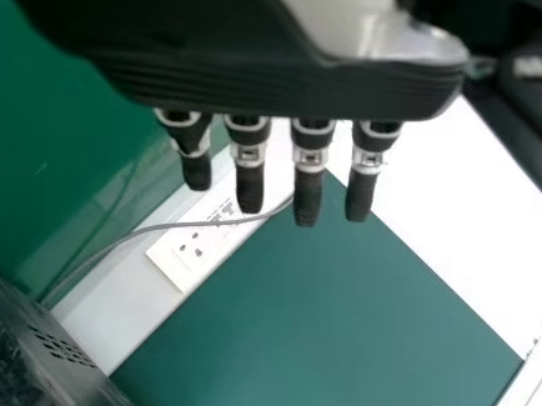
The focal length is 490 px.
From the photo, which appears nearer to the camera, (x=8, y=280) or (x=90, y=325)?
(x=8, y=280)

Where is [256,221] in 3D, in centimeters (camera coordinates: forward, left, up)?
(59.5, 1.7, -2.3)

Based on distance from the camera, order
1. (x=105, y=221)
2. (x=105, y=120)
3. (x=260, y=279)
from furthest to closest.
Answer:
1. (x=260, y=279)
2. (x=105, y=221)
3. (x=105, y=120)

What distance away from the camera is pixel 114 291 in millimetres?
533

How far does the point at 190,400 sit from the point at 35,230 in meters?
0.28

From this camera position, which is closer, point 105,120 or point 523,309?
point 105,120

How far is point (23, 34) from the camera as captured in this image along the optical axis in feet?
0.74

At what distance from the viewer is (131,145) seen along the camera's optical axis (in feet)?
1.34

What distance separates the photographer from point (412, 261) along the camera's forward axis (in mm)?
620

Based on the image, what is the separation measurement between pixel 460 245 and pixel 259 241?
275 mm

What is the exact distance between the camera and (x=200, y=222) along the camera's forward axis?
568mm

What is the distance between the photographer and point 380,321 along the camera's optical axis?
59.0 cm

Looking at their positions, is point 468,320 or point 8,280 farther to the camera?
point 468,320

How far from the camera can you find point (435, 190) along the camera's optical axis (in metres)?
0.65

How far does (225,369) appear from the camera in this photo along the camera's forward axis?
541mm

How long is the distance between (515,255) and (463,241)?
0.293ft

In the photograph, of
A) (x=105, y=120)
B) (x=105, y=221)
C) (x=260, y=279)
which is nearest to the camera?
(x=105, y=120)

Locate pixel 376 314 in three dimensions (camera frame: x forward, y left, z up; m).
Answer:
(0.592, -0.131, -0.138)

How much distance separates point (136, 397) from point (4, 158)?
0.34 meters

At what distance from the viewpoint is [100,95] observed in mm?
322

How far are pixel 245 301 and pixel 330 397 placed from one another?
15.4 centimetres

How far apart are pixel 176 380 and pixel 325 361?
17.6cm

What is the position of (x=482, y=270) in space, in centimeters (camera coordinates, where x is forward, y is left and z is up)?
(63.3, -29.0, -9.2)
